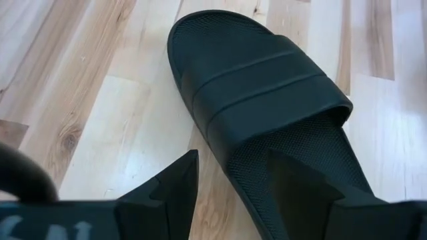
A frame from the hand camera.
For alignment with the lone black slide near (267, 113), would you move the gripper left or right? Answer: Right
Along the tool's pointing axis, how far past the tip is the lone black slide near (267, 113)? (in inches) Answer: ~1.0 in
